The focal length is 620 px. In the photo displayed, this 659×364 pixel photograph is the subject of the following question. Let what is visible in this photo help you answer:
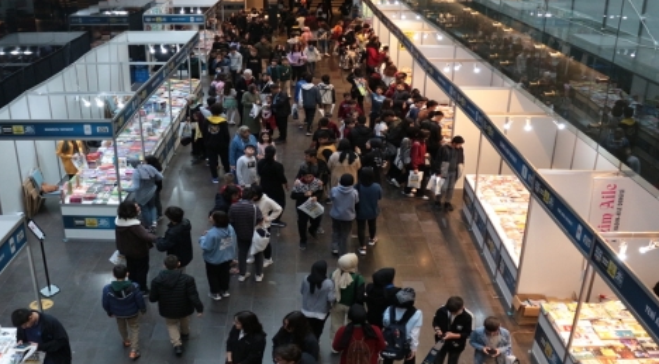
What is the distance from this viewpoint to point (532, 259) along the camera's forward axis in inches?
301

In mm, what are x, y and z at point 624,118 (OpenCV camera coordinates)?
(2999, -645, 6437)

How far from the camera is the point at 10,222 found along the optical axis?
19.0ft

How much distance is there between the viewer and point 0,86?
11307 millimetres

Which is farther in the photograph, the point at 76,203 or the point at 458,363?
the point at 76,203

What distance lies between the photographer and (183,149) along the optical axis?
13.8 m

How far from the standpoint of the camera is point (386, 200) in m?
11.4

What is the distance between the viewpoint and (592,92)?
7.28m

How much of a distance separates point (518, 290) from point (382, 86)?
7.25m

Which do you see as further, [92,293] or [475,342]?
[92,293]

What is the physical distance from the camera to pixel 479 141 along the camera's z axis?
10772 mm

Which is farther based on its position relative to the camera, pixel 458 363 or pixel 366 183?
pixel 366 183

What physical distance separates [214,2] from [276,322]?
1838 cm

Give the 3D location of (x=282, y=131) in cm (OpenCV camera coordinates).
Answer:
(-106, -113, 1388)

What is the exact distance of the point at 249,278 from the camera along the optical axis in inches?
341

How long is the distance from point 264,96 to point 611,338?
915 cm

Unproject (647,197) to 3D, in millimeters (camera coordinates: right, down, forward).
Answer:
(3577, 174, 7143)

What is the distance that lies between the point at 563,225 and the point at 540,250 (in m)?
1.49

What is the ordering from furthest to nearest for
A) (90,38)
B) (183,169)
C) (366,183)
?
1. (90,38)
2. (183,169)
3. (366,183)

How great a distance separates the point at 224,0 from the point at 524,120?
2785 cm

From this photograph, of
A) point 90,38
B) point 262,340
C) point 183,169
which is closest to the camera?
point 262,340

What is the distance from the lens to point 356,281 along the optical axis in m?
6.56

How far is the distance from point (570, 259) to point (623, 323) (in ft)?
3.56
